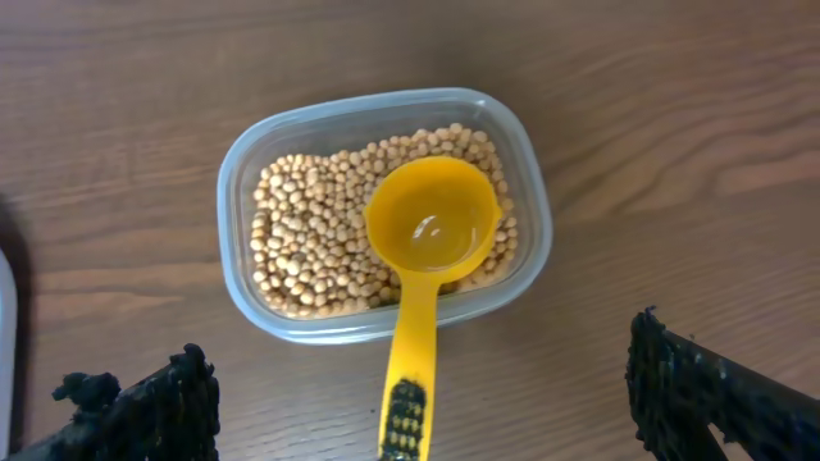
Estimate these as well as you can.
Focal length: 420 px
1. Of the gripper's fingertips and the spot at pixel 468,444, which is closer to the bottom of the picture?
the spot at pixel 468,444
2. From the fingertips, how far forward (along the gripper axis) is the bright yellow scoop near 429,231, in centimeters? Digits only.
13.2
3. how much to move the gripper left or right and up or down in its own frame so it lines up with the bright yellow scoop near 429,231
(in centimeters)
right by 1.2, down by 2.4
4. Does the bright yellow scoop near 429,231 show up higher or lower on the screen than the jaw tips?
higher
